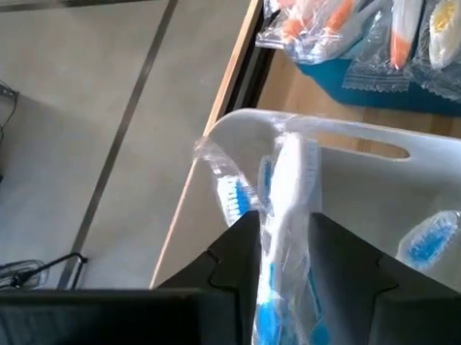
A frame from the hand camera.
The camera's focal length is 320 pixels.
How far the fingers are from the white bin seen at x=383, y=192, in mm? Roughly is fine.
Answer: 95 millimetres
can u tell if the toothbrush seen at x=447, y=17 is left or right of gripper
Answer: right
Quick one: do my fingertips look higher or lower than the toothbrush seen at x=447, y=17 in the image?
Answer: lower
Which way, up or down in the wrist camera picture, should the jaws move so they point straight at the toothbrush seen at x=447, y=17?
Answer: up
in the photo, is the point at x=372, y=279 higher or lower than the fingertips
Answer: lower
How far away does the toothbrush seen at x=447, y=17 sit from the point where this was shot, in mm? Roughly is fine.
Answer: 127 millimetres
